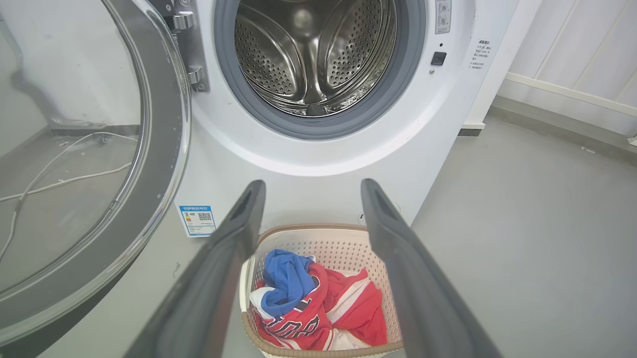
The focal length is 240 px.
- is there a washing machine here
Answer in JSON.
- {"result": true}
- What's the distance from my viewpoint to the spot at pixel (x=288, y=45)? I need it in millimetres. Answer in JSON.
- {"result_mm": 724}
- Give me the range from the camera to the laundry basket. I need it in millimetres. Answer in JSON.
- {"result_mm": 540}
- How far is the spot at pixel (x=507, y=137) from me, looking through this camera? I need it in millimetres. Answer in JSON.
- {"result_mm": 1275}
